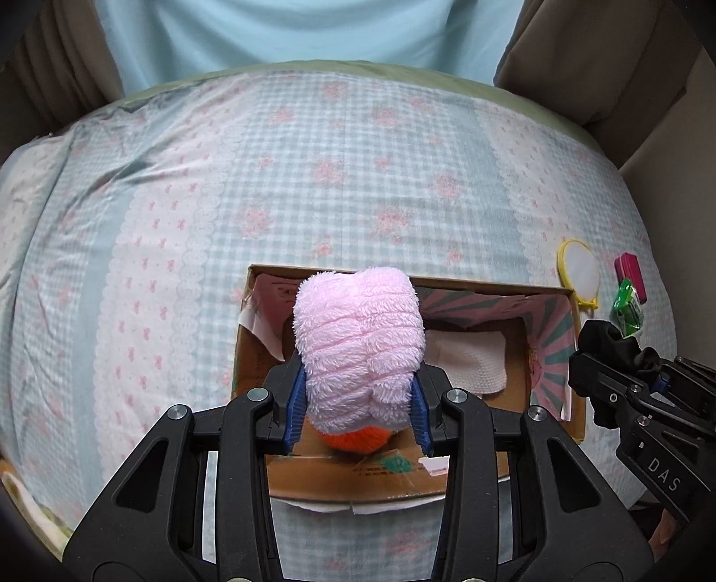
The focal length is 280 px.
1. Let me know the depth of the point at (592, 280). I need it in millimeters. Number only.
334
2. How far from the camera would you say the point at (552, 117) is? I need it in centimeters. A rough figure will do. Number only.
53
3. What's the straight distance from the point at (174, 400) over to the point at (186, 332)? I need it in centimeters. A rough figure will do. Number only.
8
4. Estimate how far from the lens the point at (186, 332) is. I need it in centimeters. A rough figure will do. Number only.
27
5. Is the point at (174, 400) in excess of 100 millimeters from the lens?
Yes
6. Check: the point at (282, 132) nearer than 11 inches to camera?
No
